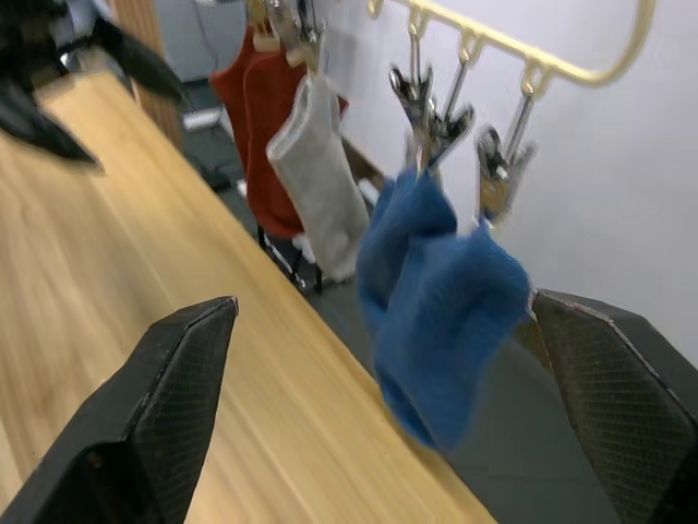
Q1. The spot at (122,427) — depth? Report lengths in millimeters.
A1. 58 mm.

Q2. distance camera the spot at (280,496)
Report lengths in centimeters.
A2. 29.3 cm.

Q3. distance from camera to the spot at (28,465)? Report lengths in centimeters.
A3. 28.6 cm.

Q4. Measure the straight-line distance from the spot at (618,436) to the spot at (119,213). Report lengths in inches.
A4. 19.1 in.

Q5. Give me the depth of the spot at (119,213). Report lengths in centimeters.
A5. 45.2 cm.

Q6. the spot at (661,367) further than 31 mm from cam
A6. Yes.

